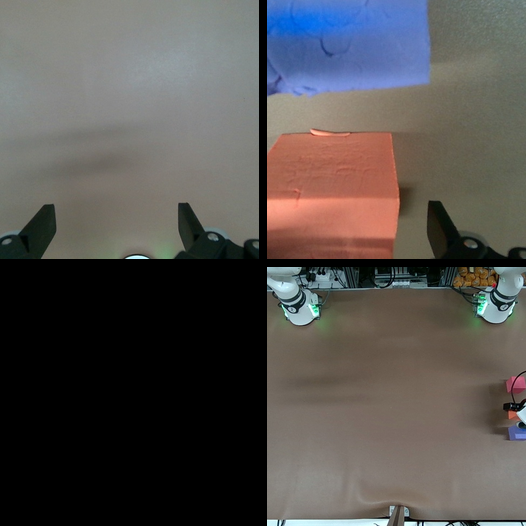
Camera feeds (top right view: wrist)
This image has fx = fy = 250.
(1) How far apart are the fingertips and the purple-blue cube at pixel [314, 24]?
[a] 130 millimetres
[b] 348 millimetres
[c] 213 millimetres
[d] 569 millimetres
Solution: [a] 130 millimetres
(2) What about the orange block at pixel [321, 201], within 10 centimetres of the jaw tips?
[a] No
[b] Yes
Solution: [b] Yes
